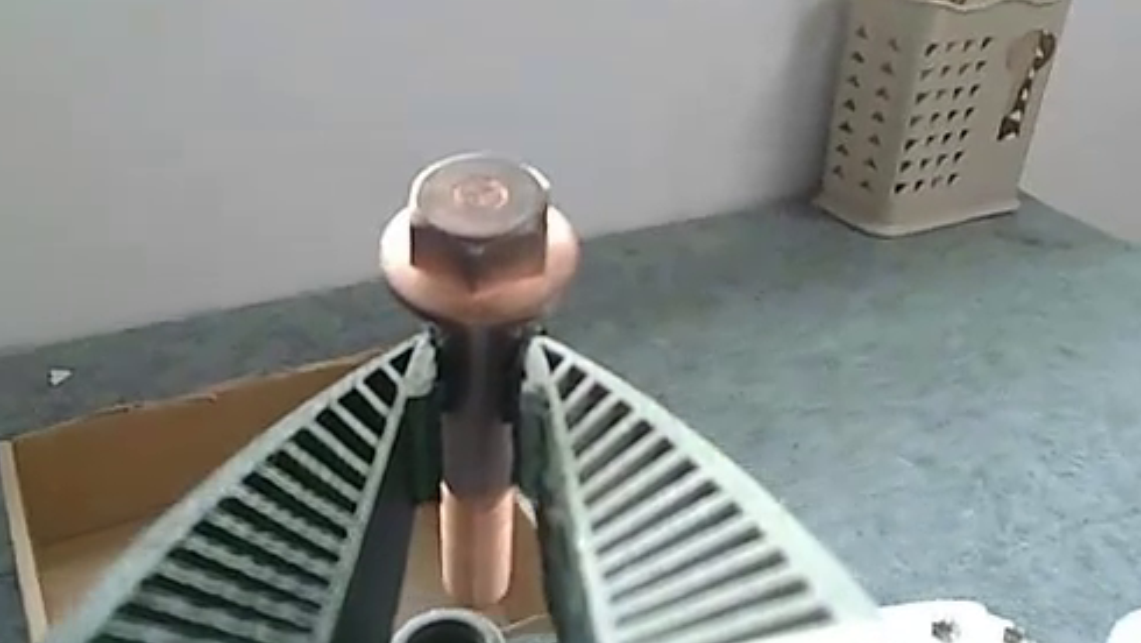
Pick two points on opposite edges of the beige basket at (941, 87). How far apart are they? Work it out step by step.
Actual span ≈ 12.0 cm
Opposite edges: (836, 89), (1033, 121)
Apparent span = sqrt((1033 - 836)^2 + (121 - 89)^2) = 200 px
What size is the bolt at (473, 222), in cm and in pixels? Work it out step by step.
Actual span ≈ 1.5 cm
Opposite edges: (410, 222), (546, 222)
Apparent span = 546 - 410 = 136 px
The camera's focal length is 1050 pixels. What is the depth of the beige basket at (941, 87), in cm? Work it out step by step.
Depth = focal length * actual span / apparent span = 1050 * 12.0 / 200 = 63.0 cm
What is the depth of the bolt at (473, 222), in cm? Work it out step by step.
Depth = focal length * actual span / apparent span = 1050 * 1.5 / 136 = 11.6 cm
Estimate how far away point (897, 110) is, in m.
0.611
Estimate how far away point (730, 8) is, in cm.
61.8
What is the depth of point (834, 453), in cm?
47.0
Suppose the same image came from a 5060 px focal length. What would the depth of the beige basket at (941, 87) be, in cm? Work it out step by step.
Depth = focal length * actual span / apparent span = 5060 * 12.0 / 200 = 303.6 cm
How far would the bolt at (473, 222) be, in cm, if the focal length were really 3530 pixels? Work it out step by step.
Depth = focal length * actual span / apparent span = 3530 * 1.5 / 136 = 38.9 cm
